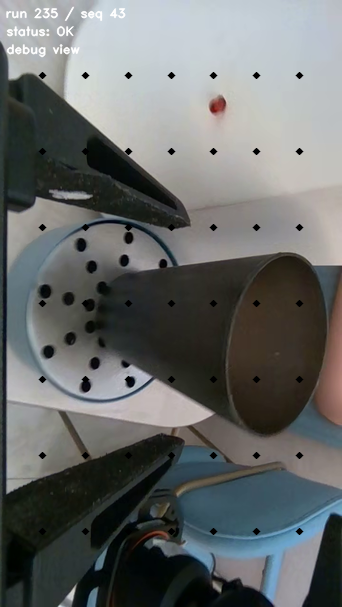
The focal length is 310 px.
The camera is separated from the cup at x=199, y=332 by 0.117 m.
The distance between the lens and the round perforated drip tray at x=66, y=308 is 0.185 m.
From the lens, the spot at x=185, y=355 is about 0.123 m away.
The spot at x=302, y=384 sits 0.149 m from the camera.
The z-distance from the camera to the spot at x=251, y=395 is 0.152 m.
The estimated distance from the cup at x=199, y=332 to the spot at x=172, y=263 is 0.126 m.
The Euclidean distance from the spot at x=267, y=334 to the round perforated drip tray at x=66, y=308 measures 0.116 m.
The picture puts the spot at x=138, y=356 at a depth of 0.161 m.
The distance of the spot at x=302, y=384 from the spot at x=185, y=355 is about 0.066 m.
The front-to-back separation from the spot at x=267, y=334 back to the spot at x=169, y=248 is 0.080 m.
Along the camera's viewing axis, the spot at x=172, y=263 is 0.235 m out.
